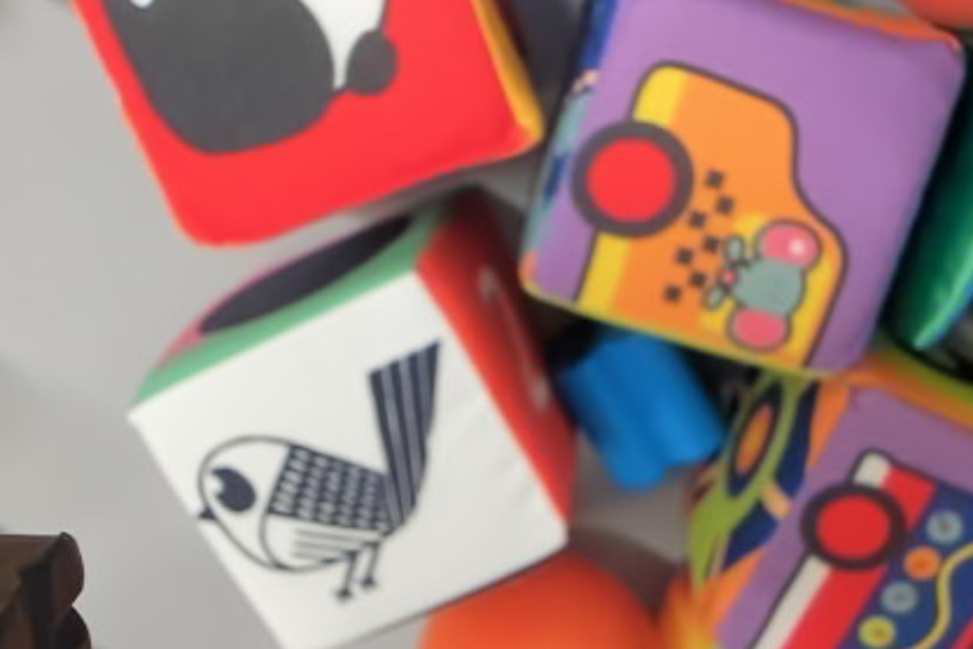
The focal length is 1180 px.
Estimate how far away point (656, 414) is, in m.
0.320
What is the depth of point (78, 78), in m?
0.329
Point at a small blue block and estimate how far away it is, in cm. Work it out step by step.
Position in the image: (635, 398)
Endpoints: (600, 336), (678, 466)
Apparent size = √((678 - 600)² + (466 - 336)²) = 152 px
Actual size ≈ 4.2 cm
Distance = focal length · actual size / apparent size = 1180 · 4.2 / 152 = 32.6 cm
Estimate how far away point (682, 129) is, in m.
0.247
